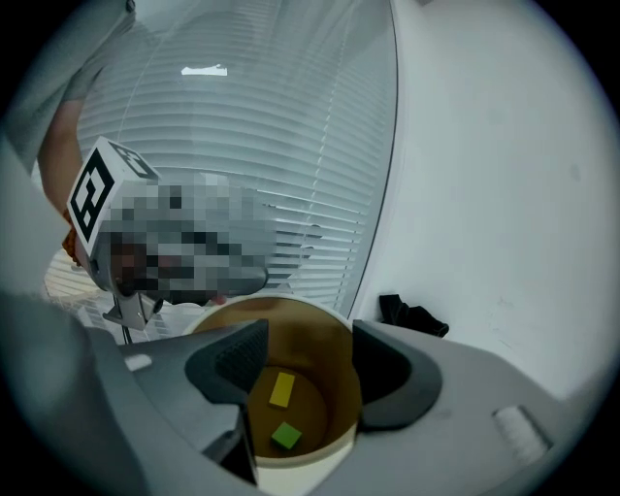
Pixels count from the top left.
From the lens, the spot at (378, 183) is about 12.2 in away.
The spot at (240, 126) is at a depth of 7.4 in.
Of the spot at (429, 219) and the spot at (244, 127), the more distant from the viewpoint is the spot at (429, 219).
